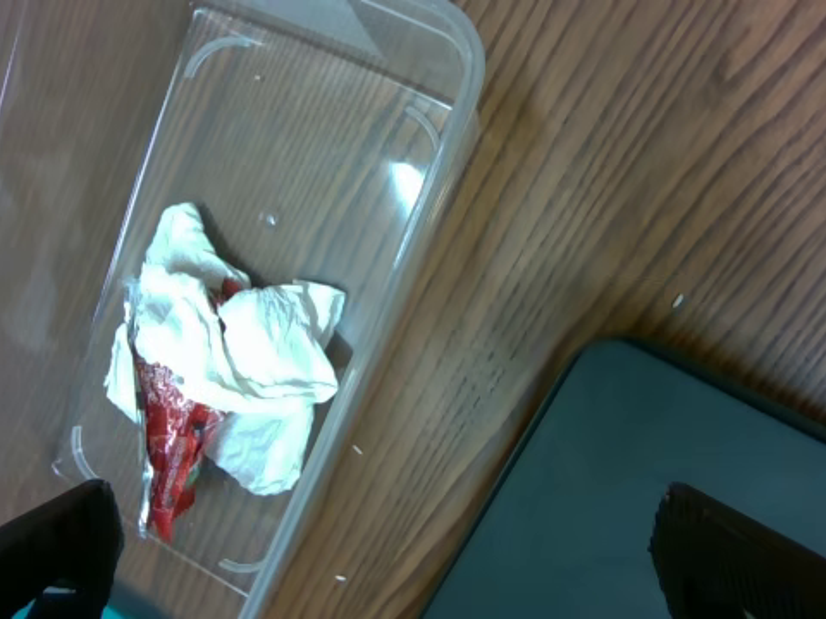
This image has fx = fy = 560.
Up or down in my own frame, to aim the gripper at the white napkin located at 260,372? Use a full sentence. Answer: In the gripper's frame, the vertical direction toward the white napkin located at 260,372 is down.
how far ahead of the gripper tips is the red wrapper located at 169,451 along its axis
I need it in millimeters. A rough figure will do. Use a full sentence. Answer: The forward offset of the red wrapper located at 169,451 from the gripper's fingertips along the gripper's axis is 153 mm.
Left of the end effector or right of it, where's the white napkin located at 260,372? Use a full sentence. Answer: Relative to the end effector, the white napkin located at 260,372 falls on the left.
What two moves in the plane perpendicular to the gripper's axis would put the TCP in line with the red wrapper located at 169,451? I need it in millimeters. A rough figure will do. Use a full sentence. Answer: In the tool frame, pointing the fingers straight at the red wrapper located at 169,451 calls for a shift of 109 mm to the left and 112 mm down.
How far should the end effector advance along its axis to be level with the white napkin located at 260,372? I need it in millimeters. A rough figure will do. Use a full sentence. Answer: Along the tool axis, the white napkin located at 260,372 sits beyond the tool tip by 151 mm.
